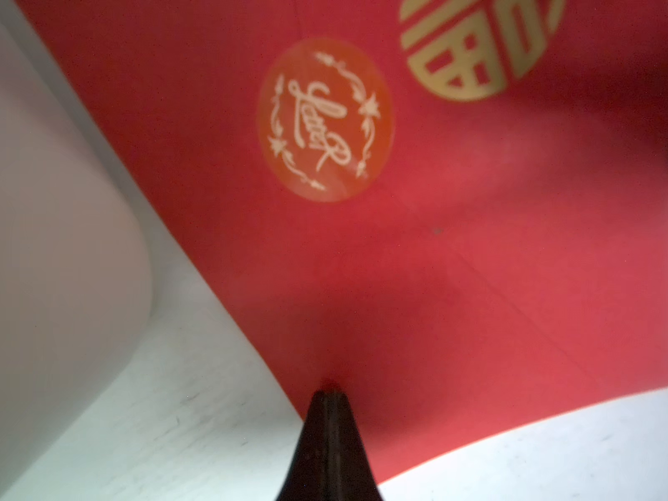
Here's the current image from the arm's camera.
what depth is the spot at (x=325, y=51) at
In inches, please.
About 2.7 inches
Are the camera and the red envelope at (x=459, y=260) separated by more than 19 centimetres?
No
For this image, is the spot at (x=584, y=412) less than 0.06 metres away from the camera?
No
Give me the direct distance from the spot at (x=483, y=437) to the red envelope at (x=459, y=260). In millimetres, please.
About 62 millimetres
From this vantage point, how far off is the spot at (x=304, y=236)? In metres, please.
About 0.082 metres
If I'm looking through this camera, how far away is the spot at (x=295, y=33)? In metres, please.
About 0.067 metres
